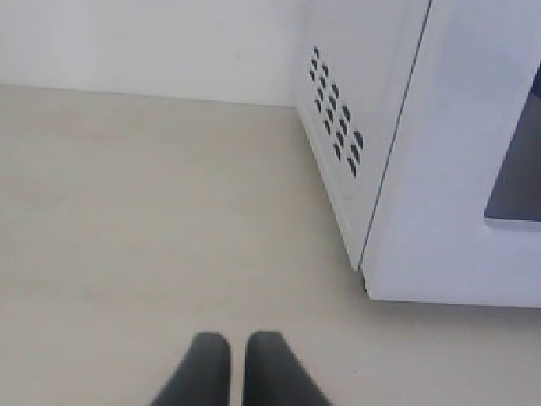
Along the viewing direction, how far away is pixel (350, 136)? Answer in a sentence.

Pixel (350, 136) appears at a camera distance of 0.479 m.

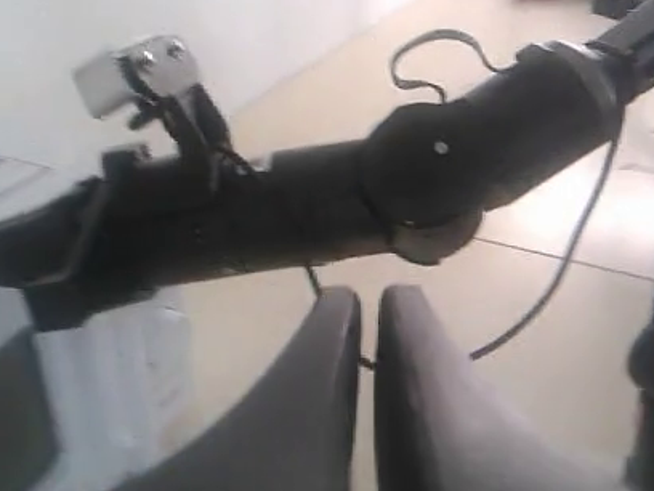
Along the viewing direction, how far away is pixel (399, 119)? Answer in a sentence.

Pixel (399, 119) appears at a camera distance of 0.355 m.

